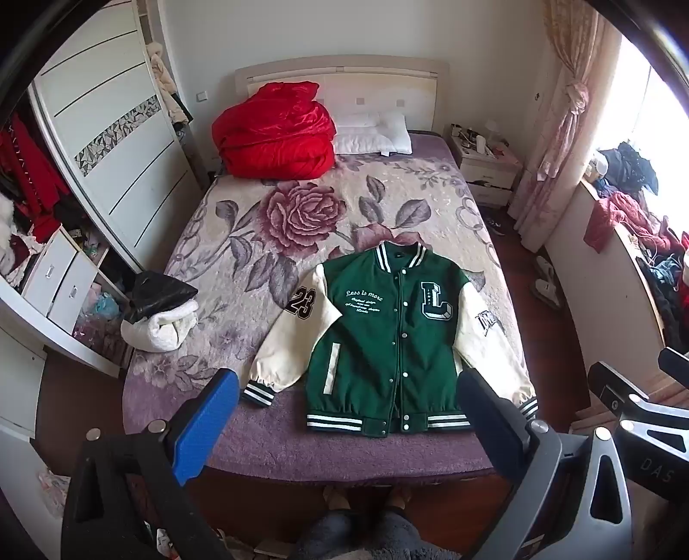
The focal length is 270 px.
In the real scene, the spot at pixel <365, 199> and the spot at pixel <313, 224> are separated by 30 cm, point to point.
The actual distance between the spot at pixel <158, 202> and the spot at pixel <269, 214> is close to 183 cm.
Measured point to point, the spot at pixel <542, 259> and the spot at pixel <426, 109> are 191 cm apart.
